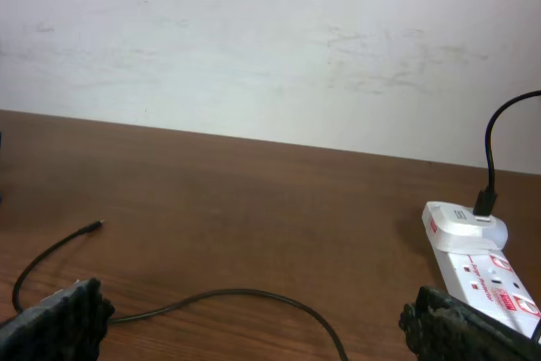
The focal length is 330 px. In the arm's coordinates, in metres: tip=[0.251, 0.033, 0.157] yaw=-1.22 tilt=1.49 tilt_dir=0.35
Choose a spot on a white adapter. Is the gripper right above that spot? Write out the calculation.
White adapter: pixel (482, 281)
Spot straight below the gripper: below the picture
Gap right in the picture ≈ 0.211 m
Gap up in the picture ≈ 0.153 m
Picture right, in the arm's axes = (cos(yaw), sin(yaw)) = (cos(-1.22), sin(-1.22)) = (0.344, -0.939)
Picture up, in the arm's axes = (-sin(yaw), cos(yaw)) = (0.939, 0.344)
Move = gap right × picture right + gap up × picture up = 0.211 × (0.344, -0.939) + 0.153 × (0.939, 0.344) = (0.216, -0.145) m
Goal = tip + move = (0.251, 0.033) + (0.216, -0.145) = (0.467, -0.112) m
Length of the move = √(0.216² + (-0.145)²) = 0.260 m
Lined up (within 0.02 m)? 0.260 ≥ 0.02, so no
